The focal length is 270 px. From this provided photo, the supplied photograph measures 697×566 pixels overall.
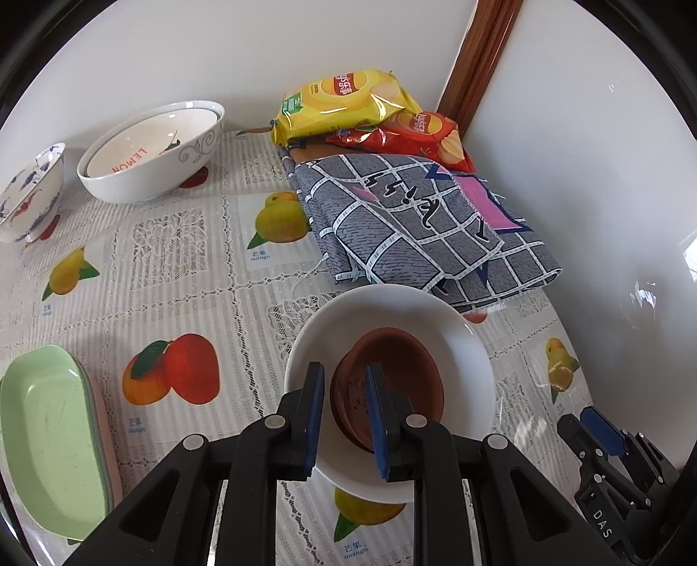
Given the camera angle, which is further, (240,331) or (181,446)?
(240,331)

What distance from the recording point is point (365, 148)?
318 millimetres

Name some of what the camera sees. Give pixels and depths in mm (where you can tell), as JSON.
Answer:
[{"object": "white bowl", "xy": [462, 340], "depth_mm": 158}, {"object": "blue-patterned bowl", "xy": [26, 196]}, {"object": "folded grey checked cloth", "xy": [418, 227], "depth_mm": 236}]

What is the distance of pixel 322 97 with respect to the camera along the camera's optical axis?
0.265 meters

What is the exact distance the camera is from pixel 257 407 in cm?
16.4

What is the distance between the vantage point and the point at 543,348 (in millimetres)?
236

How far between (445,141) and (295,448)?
371mm

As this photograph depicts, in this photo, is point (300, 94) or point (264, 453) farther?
point (300, 94)

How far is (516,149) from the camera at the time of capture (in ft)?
1.164

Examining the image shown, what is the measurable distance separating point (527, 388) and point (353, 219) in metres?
0.228

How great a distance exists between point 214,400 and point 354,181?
22.2 cm

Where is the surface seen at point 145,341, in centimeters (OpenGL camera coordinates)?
(-15.3, -3.0, -16.4)

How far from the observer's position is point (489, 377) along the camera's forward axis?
0.468 ft

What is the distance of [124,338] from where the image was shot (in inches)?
6.30

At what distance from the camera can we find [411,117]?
1.027ft

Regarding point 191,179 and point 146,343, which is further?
point 191,179

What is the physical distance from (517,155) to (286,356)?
0.502m

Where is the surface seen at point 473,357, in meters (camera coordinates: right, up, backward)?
(0.081, -0.034, -0.153)
